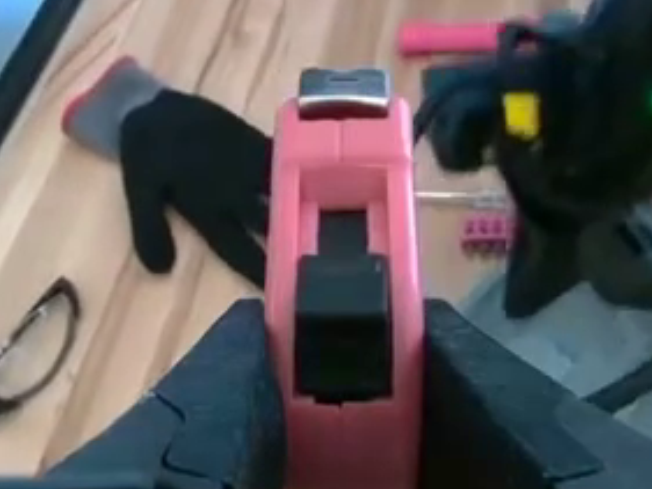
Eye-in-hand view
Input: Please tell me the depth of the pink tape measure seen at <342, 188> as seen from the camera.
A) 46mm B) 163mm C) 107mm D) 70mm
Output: C)
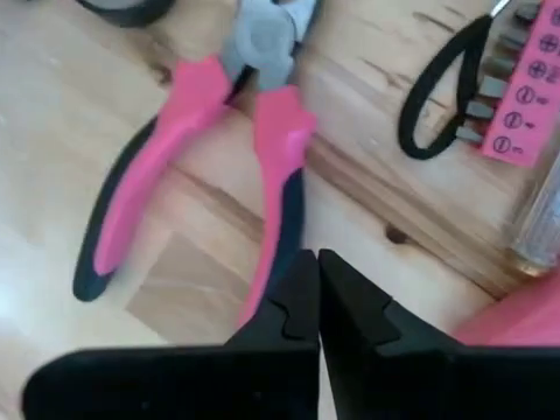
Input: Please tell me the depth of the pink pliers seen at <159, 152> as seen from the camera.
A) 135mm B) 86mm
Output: A)
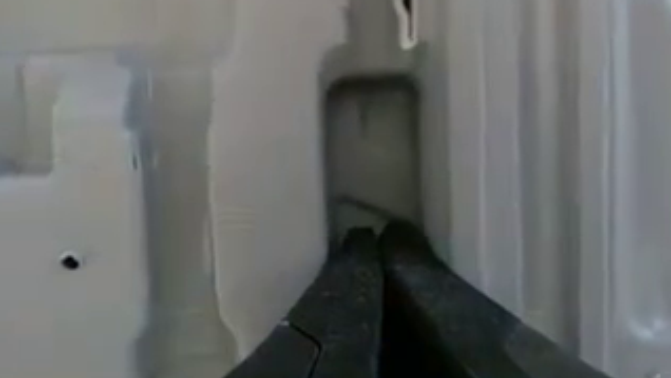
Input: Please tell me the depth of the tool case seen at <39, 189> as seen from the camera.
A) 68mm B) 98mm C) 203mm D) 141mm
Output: B)
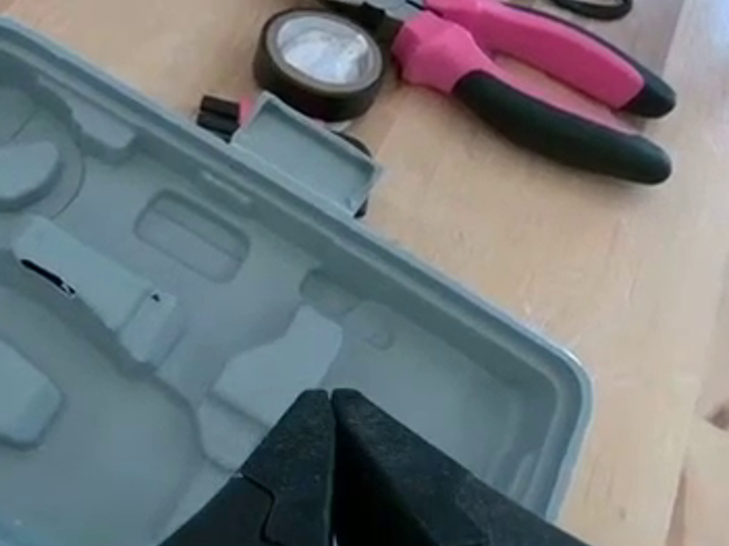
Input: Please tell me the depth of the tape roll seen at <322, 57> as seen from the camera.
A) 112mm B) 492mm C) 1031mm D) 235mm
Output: D)
